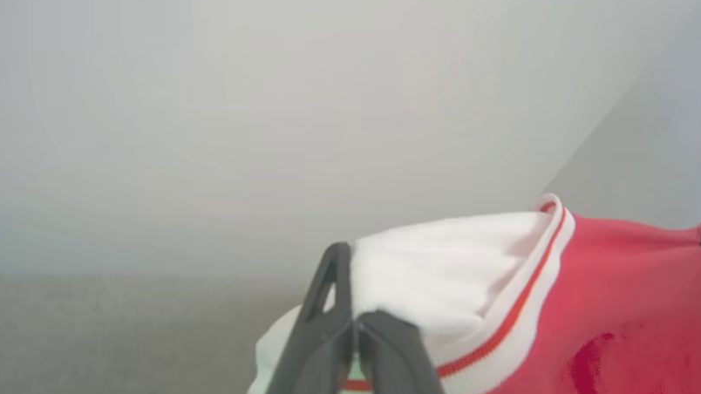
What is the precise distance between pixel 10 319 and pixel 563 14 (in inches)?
22.74

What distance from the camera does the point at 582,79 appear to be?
558 millimetres

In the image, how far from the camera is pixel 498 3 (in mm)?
450

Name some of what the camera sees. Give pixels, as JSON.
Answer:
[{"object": "shirt", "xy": [631, 371]}]

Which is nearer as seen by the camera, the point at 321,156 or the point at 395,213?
the point at 321,156

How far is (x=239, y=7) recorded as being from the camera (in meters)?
0.364

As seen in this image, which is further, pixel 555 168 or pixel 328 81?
pixel 555 168

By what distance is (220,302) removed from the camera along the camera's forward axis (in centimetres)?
32.4

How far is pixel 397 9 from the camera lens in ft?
1.360

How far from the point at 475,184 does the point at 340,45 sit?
11.71 inches

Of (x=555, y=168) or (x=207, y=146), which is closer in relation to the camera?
(x=207, y=146)

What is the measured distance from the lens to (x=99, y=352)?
24.9cm

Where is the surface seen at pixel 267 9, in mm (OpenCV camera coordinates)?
(-71, -162, 373)

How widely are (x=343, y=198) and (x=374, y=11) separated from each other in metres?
0.220

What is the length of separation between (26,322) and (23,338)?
0.012 m

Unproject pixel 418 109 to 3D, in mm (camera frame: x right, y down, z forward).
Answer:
(78, -101, 494)

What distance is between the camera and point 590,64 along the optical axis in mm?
546

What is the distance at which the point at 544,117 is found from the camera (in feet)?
1.884
